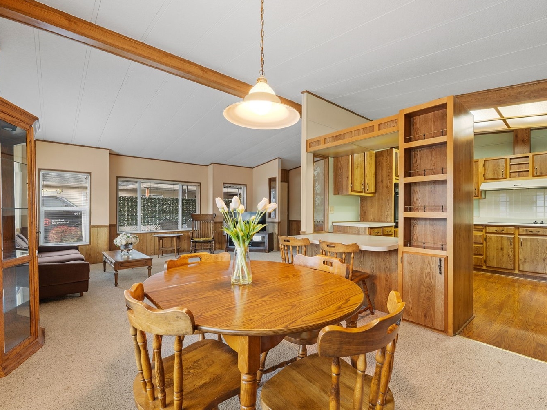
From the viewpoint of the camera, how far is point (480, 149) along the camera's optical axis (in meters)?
5.35

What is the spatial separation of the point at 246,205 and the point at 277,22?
605 centimetres

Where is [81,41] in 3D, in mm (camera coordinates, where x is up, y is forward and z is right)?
(1522, 2724, -1788)

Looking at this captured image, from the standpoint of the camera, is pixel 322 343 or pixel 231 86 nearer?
pixel 322 343

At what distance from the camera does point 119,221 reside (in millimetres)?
6735

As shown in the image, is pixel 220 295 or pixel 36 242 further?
pixel 36 242

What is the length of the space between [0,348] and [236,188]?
21.5 ft

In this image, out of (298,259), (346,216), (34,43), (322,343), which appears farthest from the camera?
(346,216)

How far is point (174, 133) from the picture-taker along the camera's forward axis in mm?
5590

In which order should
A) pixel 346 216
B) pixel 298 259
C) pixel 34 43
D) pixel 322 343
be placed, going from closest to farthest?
pixel 322 343 < pixel 298 259 < pixel 34 43 < pixel 346 216

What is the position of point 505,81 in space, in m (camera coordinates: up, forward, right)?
(1.46, 3.22, 2.77)

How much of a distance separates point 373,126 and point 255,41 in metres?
1.58

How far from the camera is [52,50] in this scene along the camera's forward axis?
307 cm

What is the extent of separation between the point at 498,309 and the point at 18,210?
4.77 metres

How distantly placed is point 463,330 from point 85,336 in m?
3.52

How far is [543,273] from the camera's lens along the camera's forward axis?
408 cm

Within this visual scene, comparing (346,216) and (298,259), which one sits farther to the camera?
(346,216)

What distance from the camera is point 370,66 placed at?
317 cm

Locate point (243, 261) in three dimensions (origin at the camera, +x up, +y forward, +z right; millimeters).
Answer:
(-330, 1589, -171)

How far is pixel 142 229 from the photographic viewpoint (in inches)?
276

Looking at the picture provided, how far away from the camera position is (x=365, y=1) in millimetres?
2230

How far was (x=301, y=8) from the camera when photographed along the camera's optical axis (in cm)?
234

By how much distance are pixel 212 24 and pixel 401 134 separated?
207 centimetres
